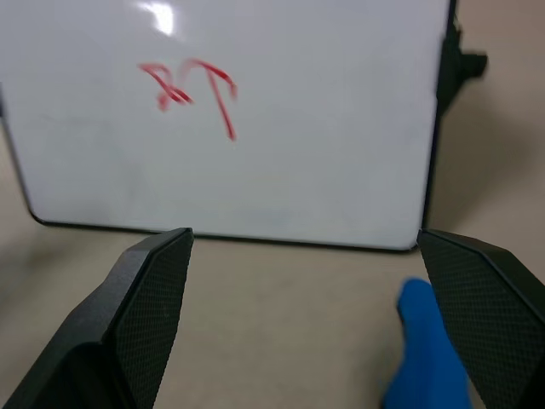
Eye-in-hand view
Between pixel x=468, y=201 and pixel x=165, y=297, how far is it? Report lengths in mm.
206 mm

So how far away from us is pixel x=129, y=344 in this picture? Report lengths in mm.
61 mm

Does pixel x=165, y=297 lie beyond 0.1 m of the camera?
no

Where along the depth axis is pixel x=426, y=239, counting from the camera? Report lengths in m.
0.096 m

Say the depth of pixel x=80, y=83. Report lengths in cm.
20.7 cm

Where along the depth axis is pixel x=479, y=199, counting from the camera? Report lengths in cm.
21.4 cm

